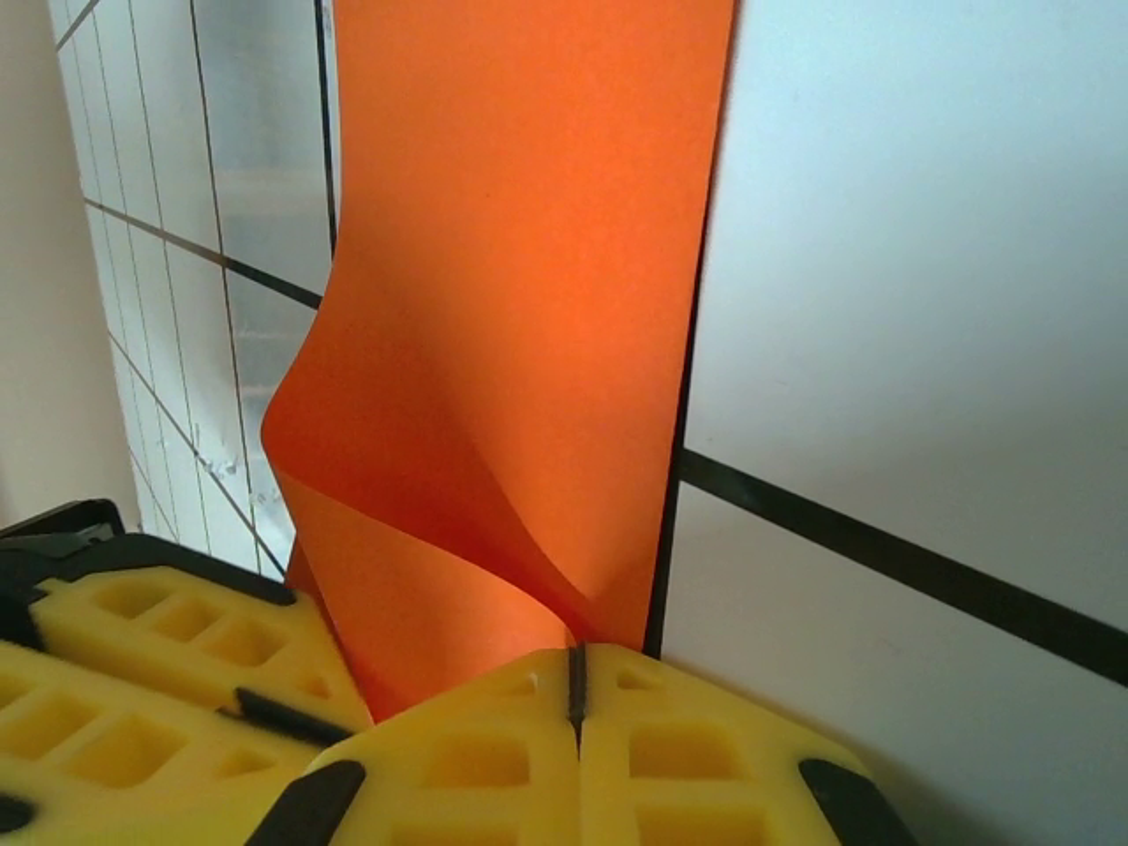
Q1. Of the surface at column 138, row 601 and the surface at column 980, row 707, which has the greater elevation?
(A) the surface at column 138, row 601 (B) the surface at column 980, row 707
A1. (A) the surface at column 138, row 601

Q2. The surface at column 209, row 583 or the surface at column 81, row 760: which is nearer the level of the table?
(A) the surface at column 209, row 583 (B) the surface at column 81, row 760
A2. (A) the surface at column 209, row 583

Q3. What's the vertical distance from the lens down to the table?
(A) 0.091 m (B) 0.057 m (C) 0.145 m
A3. (B) 0.057 m

